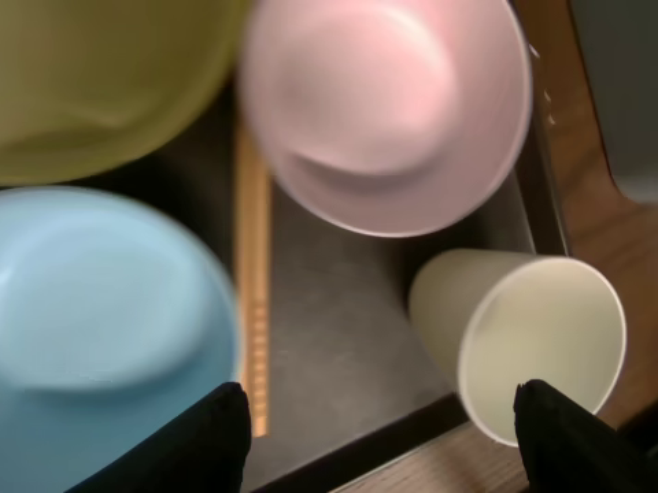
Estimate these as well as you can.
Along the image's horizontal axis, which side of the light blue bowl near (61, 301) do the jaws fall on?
right
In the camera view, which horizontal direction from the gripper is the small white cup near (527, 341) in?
right
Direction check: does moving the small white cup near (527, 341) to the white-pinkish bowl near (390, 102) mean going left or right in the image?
left
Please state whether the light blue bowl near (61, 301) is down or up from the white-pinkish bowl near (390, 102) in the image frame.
down
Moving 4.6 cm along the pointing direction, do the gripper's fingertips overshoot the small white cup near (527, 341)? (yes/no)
No
